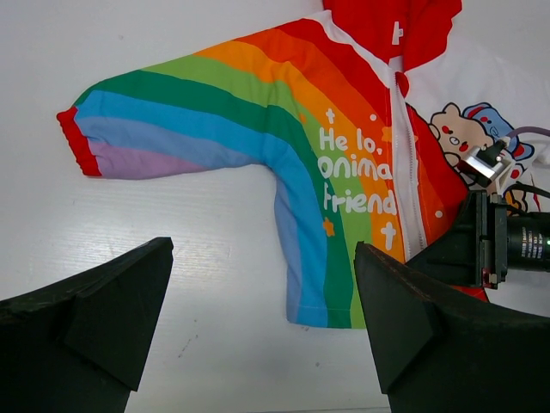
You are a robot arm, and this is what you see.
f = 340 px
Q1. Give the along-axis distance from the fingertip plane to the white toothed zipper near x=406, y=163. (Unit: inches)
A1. 9.5 inches.

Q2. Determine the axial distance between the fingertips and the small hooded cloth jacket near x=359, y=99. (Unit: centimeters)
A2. 30.2 centimeters.

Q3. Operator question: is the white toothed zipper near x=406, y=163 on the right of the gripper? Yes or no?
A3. Yes.

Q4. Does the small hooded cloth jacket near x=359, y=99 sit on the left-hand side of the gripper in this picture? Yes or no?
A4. No.

